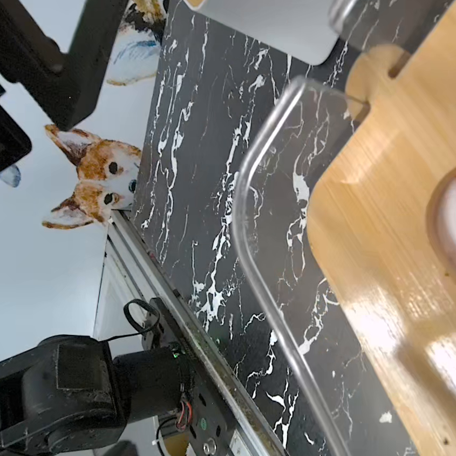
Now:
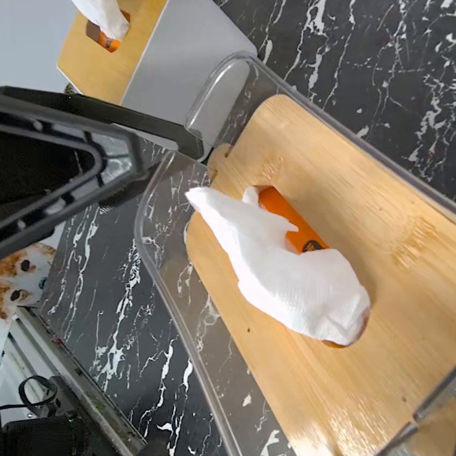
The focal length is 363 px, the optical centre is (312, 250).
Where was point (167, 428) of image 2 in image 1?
[278, 401]
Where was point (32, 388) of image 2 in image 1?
[136, 310]
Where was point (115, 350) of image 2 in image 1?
[214, 292]
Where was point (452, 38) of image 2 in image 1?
out of view
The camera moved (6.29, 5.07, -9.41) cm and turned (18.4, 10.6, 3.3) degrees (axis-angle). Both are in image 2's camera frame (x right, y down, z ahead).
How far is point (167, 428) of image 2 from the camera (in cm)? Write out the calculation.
Match in image 1: (278, 401)
Lens distortion: small, but non-square pixels can throw off triangulation
Depth by eye ≈ 32.4 cm
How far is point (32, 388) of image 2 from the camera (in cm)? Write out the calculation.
Match in image 1: (136, 310)
Lens distortion: small, but non-square pixels can throw off triangulation
Depth by eye ≈ 46.4 cm
